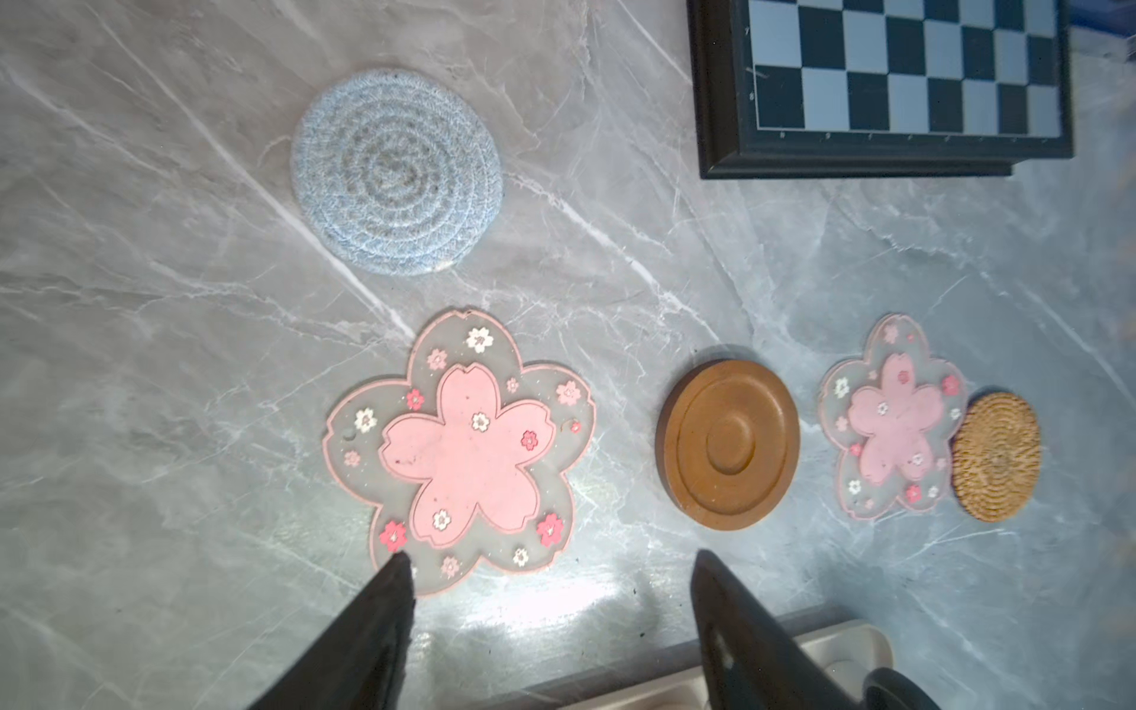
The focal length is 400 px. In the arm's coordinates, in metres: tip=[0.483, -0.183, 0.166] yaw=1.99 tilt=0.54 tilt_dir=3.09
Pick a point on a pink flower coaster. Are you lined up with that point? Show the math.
Pink flower coaster: at (455, 445)
Where the gripper would land: (484, 443)
Error right in the picture ≈ -0.017 m
Error up in the picture ≈ 0.000 m
Picture right, in the arm's axes = (cos(yaw), sin(yaw)) = (cos(1.99), sin(1.99)) = (-0.407, 0.913)
Picture up, in the arm's axes = (-sin(yaw), cos(yaw)) = (-0.913, -0.407)
Move = error right × picture right + error up × picture up = -0.017 × (-0.407, 0.913) + 0.000 × (-0.913, -0.407) = (0.007, -0.016) m
New position = tip + move = (0.483, -0.183) + (0.007, -0.016) = (0.490, -0.199) m
Length of the move = √(0.007² + (-0.016)²) = 0.017 m
Lined up (within 0.02 m)? 0.017 < 0.02, so yes
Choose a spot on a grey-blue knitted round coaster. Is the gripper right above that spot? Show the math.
Grey-blue knitted round coaster: at (396, 164)
Where the gripper would land: (484, 443)
Error right in the picture ≈ -0.047 m
Error up in the picture ≈ 0.147 m
Picture right, in the arm's axes = (cos(yaw), sin(yaw)) = (cos(1.99), sin(1.99)) = (-0.407, 0.913)
Picture up, in the arm's axes = (-sin(yaw), cos(yaw)) = (-0.913, -0.407)
Move = error right × picture right + error up × picture up = -0.047 × (-0.407, 0.913) + 0.147 × (-0.913, -0.407) = (-0.115, -0.103) m
New position = tip + move = (0.483, -0.183) + (-0.115, -0.103) = (0.368, -0.286) m
Length of the move = √((-0.115)² + (-0.103)²) = 0.154 m
Lined up (within 0.02 m)? 0.154 ≥ 0.02, so no
